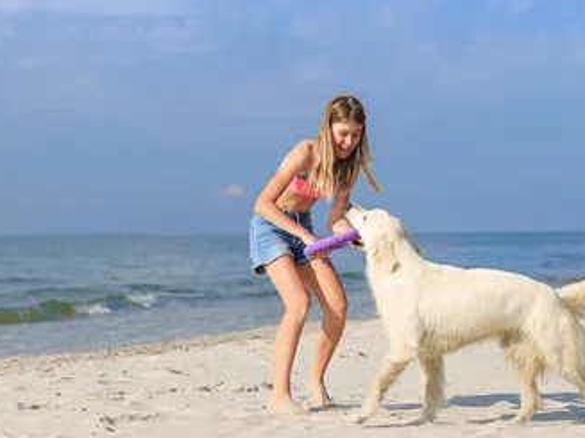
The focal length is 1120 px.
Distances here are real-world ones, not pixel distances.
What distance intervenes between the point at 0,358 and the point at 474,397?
760 cm

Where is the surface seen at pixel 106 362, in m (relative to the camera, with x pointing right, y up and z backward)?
(-1.86, -1.43, -11.32)

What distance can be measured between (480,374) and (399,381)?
2.31 ft

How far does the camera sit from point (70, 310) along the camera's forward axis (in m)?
21.0

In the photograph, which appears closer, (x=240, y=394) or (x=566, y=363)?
(x=566, y=363)

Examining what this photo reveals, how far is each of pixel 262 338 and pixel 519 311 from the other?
7.71 metres

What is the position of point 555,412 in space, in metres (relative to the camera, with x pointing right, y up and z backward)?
(1.71, -1.26, -7.37)

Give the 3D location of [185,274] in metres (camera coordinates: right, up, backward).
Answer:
(-3.45, -1.78, -36.16)

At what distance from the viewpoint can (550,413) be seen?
23.9 feet

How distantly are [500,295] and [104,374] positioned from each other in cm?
448

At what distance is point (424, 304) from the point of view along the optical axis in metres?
6.53

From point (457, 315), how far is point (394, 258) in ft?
1.60

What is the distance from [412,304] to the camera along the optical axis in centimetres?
652

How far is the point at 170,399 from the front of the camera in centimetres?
812

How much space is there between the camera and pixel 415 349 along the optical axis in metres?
6.56

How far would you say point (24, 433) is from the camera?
6.67 m

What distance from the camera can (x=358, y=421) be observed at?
663 cm

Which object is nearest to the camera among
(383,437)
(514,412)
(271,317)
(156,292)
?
(383,437)

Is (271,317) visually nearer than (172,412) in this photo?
No

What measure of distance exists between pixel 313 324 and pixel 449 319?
987 centimetres

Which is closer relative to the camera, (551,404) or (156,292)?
(551,404)

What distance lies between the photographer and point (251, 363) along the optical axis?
10.5 meters

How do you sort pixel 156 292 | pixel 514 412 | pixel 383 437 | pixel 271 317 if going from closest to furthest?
pixel 383 437 < pixel 514 412 < pixel 271 317 < pixel 156 292
